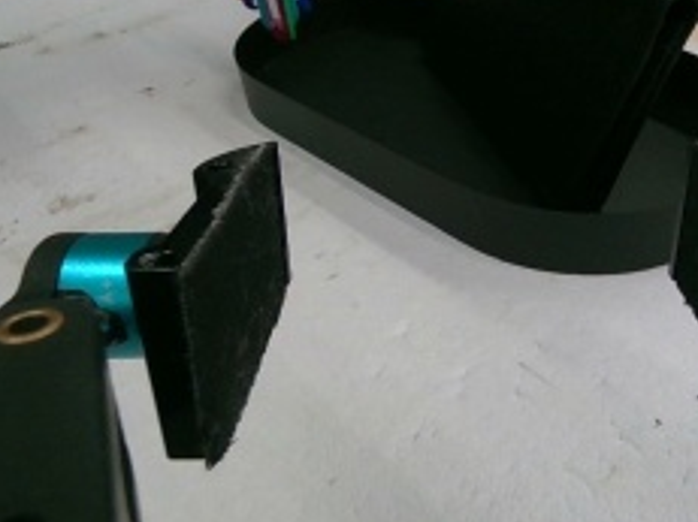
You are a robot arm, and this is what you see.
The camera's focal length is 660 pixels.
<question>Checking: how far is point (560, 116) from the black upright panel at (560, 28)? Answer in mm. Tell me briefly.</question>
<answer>~38 millimeters</answer>
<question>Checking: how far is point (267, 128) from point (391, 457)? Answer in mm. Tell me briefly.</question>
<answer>~214 millimeters</answer>
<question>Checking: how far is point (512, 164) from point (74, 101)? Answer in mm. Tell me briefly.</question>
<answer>~277 millimeters</answer>
